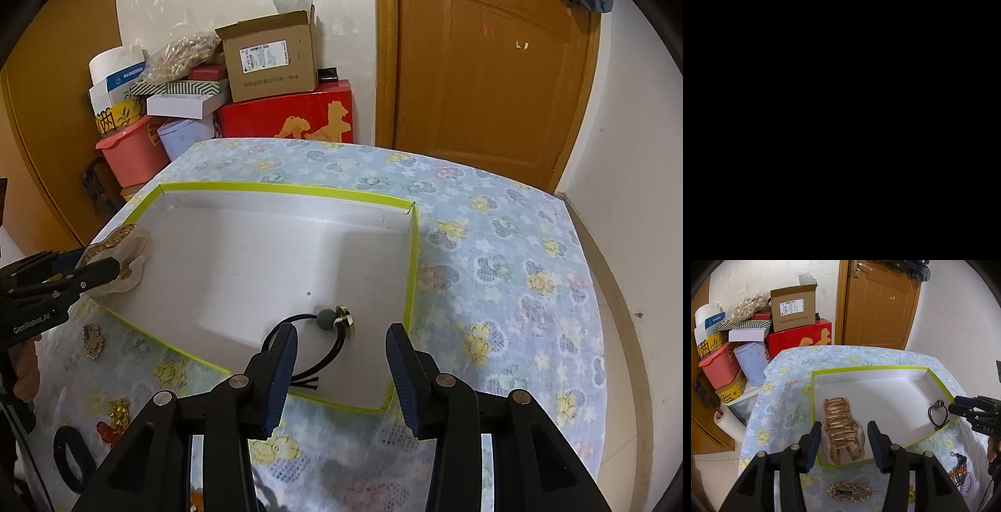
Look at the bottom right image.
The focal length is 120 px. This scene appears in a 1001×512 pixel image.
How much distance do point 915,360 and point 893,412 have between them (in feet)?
0.81

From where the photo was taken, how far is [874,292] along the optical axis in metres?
0.65

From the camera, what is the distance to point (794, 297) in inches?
16.65

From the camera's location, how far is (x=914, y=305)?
84.3 centimetres

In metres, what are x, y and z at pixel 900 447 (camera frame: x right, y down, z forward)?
(0.041, 0.039, 0.073)

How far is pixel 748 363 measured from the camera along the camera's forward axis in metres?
0.45

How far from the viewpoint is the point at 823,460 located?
0.414ft

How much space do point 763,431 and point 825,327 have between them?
664mm

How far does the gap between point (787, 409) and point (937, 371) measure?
0.43 m

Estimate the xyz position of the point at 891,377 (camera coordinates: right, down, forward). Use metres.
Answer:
(0.100, -0.034, 0.240)

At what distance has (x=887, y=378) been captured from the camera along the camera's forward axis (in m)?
0.24

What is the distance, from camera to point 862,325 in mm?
851

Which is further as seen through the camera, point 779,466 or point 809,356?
point 809,356

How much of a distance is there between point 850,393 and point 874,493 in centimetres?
16.1

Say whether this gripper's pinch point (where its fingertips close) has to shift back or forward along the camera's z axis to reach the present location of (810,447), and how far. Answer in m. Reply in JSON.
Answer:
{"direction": "back", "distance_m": 0.053}

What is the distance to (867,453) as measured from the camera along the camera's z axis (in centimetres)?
13.8

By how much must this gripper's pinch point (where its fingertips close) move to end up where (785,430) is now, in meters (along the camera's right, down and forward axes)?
(-0.085, 0.019, 0.020)

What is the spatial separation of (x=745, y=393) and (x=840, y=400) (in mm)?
677

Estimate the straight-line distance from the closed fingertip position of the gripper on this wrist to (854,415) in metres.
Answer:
0.05

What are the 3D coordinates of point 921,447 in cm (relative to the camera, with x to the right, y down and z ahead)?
(11.9, 8.4, 14.2)

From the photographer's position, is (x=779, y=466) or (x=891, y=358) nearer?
(x=779, y=466)

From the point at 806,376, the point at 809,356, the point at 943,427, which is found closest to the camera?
the point at 943,427

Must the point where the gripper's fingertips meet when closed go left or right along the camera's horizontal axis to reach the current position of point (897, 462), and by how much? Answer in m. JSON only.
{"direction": "right", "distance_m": 0.033}

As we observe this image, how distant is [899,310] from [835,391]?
3.808 feet

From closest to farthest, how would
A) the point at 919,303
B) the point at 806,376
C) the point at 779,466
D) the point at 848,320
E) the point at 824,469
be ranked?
1. the point at 779,466
2. the point at 824,469
3. the point at 806,376
4. the point at 848,320
5. the point at 919,303

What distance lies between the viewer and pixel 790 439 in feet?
0.47
